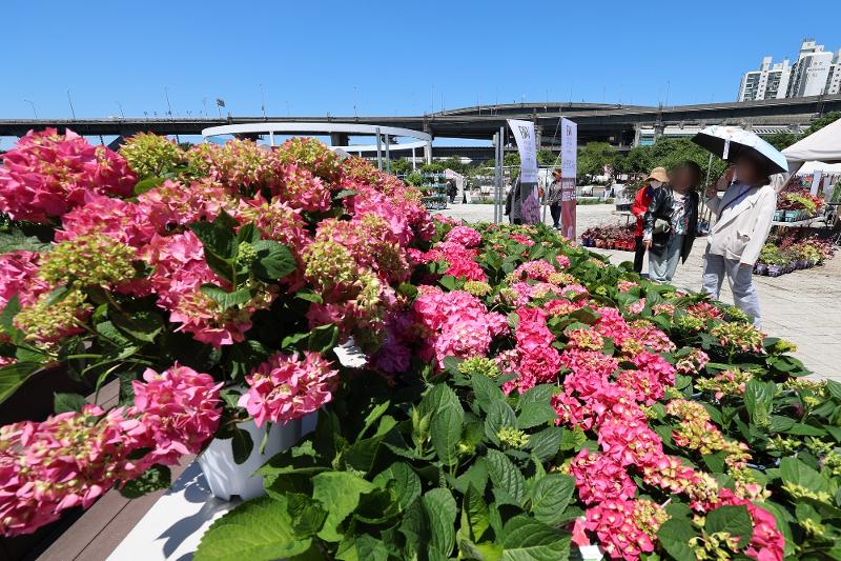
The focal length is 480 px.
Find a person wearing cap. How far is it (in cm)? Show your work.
Position in the image: (738, 231)
Opposite edges: (734, 302), (749, 153)
Span in pixels = √((749 − 734)² + (302 − 153)²) = 150 px
True span ≈ 126.6 cm
Depth = focal length × true span / span in pixels = 480 × 126.6 / 150 = 405.1 cm
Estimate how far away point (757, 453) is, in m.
1.61
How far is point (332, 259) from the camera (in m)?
1.31
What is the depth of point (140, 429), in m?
1.13
